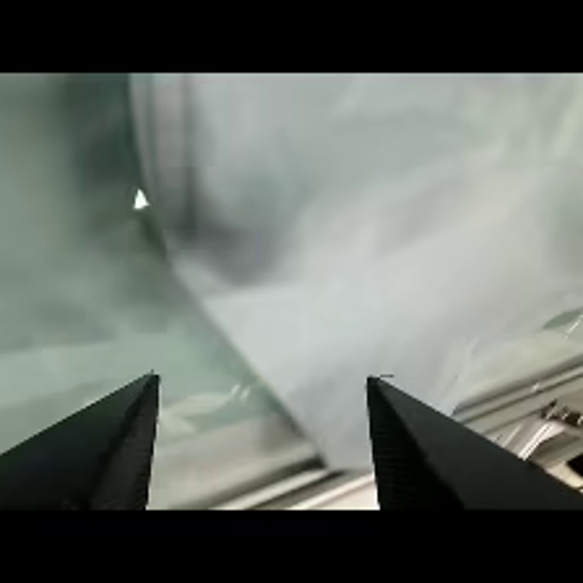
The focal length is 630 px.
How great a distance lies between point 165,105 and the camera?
0.440 feet

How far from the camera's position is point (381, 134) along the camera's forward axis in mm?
173

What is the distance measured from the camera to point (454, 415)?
35.6cm

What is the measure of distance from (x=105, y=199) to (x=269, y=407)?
0.125 metres

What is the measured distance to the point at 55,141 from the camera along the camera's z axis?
0.415 ft

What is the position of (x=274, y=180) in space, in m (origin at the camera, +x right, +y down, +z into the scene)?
(0.001, -0.032, 0.164)

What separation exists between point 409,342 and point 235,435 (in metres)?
0.084

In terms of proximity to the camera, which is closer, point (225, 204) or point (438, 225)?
point (225, 204)

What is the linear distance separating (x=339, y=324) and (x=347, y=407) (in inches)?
2.49

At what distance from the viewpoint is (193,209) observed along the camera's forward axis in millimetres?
156

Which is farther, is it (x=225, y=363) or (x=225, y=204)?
(x=225, y=363)

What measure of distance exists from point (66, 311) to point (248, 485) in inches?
6.02

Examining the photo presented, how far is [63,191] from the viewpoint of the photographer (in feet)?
0.445

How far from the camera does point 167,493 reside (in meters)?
0.248

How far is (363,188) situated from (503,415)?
244 mm

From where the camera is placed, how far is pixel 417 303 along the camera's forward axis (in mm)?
248

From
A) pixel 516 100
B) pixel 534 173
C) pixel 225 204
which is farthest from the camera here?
pixel 534 173

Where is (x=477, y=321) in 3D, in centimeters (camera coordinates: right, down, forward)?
(9.5, 0.9, 28.9)

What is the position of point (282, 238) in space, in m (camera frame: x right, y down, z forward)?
(0.003, -0.018, 0.180)

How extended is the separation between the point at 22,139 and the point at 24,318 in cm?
4.8

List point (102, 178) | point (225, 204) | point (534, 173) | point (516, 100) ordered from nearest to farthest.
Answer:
point (102, 178) < point (225, 204) < point (516, 100) < point (534, 173)

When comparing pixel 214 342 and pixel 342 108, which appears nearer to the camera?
pixel 342 108

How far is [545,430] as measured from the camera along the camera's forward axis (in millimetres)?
428
